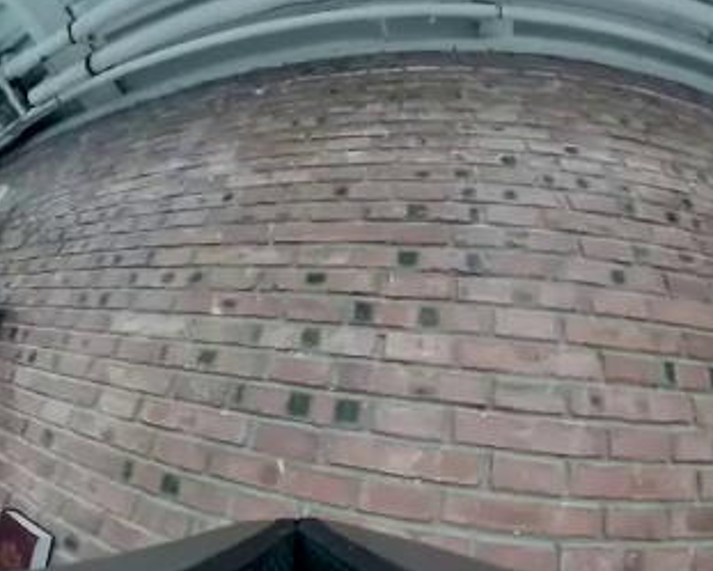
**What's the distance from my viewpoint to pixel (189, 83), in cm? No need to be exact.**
I'd estimate 130 centimeters.

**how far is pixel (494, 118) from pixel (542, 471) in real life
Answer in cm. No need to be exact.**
They're about 80 centimeters apart.

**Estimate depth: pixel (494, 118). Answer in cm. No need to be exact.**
85 centimeters from the camera.

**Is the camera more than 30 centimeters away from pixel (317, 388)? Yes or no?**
yes

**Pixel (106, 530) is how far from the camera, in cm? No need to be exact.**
It's about 41 centimeters away.

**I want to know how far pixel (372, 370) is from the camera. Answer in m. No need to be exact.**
It's about 0.53 meters away.

